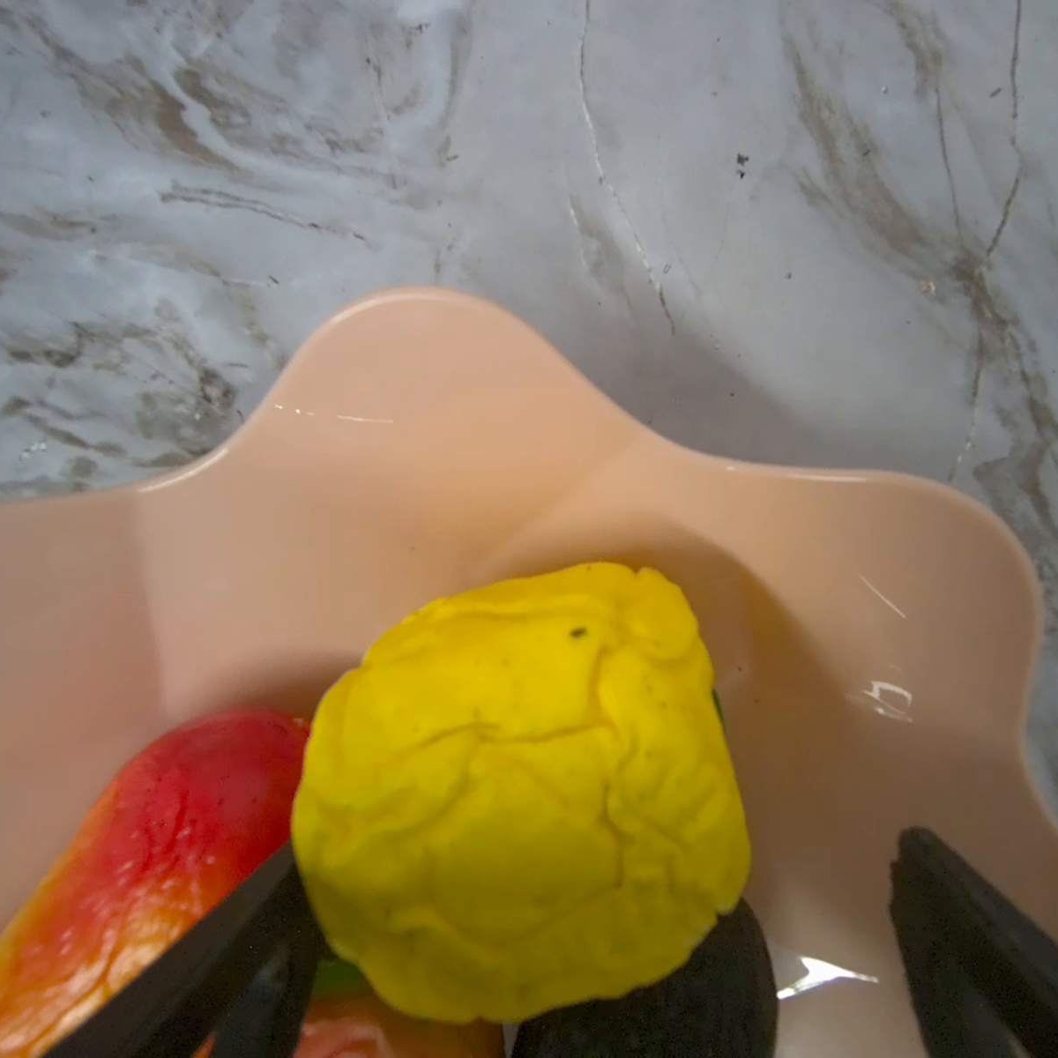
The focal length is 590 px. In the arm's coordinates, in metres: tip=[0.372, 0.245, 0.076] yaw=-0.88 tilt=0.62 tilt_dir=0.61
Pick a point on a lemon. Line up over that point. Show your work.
Lemon: at (523, 839)
Going straight down, the gripper lands at: (607, 858)
Offset right in the picture ≈ -0.012 m
Offset up in the picture ≈ 0.009 m
Picture right, in the arm's axes = (cos(yaw), sin(yaw)) = (cos(-0.88), sin(-0.88)) = (0.637, -0.771)
Picture up, in the arm's axes = (-sin(yaw), cos(yaw)) = (0.771, 0.637)
Move = offset right × picture right + offset up × picture up = -0.012 × (0.637, -0.771) + 0.009 × (0.771, 0.637) = (-0.001, 0.015) m
New position = tip + move = (0.372, 0.245) + (-0.001, 0.015) = (0.371, 0.260) m
Distance to move = √((-0.001)² + 0.015²) = 0.015 m
Lined up before moving (within 0.02 m)? 0.015 < 0.02, so yes
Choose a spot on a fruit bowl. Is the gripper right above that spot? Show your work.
Fruit bowl: at (0, 641)
Going straight down, the gripper lands at: (607, 858)
Offset right in the picture ≈ -0.100 m
Offset up in the picture ≈ 0.032 m
Picture right, in the arm's axes = (cos(yaw), sin(yaw)) = (cos(-0.88), sin(-0.88)) = (0.637, -0.771)
Picture up, in the arm's axes = (-sin(yaw), cos(yaw)) = (0.771, 0.637)
Move = offset right × picture right + offset up × picture up = -0.100 × (0.637, -0.771) + 0.032 × (0.771, 0.637) = (-0.039, 0.097) m
New position = tip + move = (0.372, 0.245) + (-0.039, 0.097) = (0.333, 0.342) m
Distance to move = √((-0.039)² + 0.097²) = 0.105 m
Lined up (within 0.02 m)? 0.105 ≥ 0.02, so no
